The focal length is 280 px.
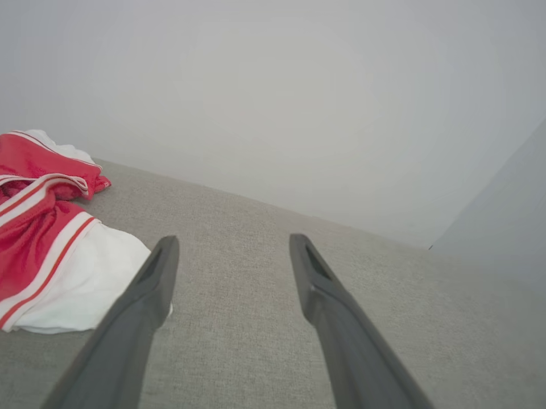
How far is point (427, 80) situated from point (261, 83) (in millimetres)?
315

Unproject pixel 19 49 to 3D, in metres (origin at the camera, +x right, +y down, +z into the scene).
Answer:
(-0.463, -0.286, 0.434)

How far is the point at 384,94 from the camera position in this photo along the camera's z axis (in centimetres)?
55.9

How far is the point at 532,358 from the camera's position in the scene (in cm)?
36.1

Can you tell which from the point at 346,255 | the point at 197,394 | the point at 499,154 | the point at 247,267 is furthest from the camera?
the point at 499,154

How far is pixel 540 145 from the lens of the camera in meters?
0.676

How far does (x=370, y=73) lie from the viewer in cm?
53.2

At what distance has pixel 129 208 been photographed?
0.318 metres

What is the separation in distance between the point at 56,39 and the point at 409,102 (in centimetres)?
67.3

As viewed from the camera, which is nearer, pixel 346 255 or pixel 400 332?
pixel 400 332

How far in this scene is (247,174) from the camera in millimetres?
629

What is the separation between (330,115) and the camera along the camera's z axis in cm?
57.2

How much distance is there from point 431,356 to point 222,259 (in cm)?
23.3

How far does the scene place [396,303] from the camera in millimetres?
344

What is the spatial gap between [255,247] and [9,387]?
0.794 ft

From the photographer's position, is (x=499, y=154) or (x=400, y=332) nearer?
(x=400, y=332)

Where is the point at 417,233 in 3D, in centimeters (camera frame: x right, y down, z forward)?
(38.1, 7.7, 79.1)

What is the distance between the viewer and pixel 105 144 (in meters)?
0.553

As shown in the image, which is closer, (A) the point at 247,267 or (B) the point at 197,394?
(B) the point at 197,394

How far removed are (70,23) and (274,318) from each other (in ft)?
1.880

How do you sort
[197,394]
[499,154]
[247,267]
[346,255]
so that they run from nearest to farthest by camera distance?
[197,394] < [247,267] < [346,255] < [499,154]

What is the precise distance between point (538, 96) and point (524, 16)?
173 mm

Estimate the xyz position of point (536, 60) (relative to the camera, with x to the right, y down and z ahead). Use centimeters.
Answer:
(49.7, -27.2, 54.8)
